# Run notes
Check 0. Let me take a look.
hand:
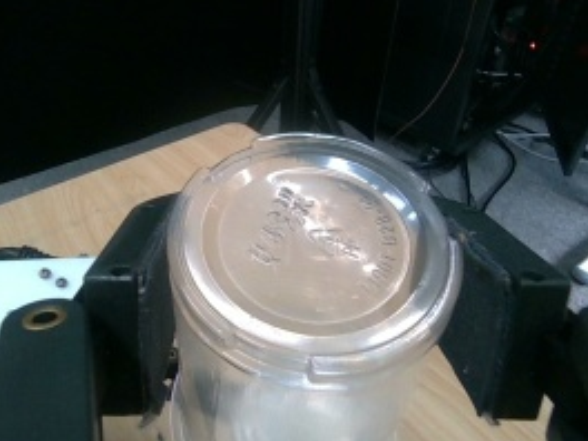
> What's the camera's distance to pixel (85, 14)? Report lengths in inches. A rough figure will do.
45 in
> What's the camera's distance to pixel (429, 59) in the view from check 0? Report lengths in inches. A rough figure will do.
59 in
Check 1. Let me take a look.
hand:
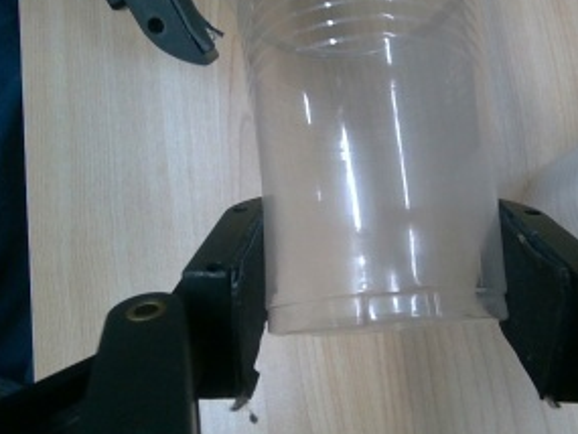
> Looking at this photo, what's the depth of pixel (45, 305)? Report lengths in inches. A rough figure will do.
10 in
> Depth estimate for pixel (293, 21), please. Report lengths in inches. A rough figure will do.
3 in
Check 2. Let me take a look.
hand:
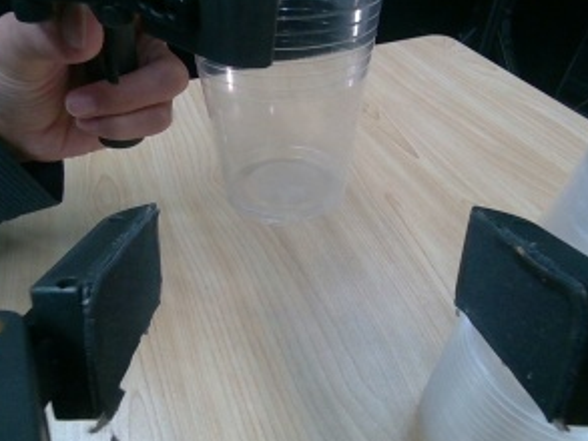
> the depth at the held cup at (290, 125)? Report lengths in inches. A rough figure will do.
6 in
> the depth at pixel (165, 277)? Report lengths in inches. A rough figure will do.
12 in
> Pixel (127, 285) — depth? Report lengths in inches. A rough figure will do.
3 in
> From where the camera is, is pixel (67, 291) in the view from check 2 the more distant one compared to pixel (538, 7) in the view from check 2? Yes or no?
no
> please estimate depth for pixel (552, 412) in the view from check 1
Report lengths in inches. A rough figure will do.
8 in
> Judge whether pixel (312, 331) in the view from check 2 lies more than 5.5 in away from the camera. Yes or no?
yes
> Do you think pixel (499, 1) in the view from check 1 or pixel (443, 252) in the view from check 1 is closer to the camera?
pixel (443, 252) in the view from check 1
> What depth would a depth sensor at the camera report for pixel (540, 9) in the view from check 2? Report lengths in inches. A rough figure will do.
53 in
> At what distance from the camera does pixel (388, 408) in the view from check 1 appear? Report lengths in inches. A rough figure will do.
9 in
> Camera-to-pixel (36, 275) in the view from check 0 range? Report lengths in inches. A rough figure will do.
7 in
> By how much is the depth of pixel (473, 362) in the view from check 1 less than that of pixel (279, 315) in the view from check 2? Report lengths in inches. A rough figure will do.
3 in
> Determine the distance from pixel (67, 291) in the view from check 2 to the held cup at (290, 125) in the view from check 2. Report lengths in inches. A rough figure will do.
4 in
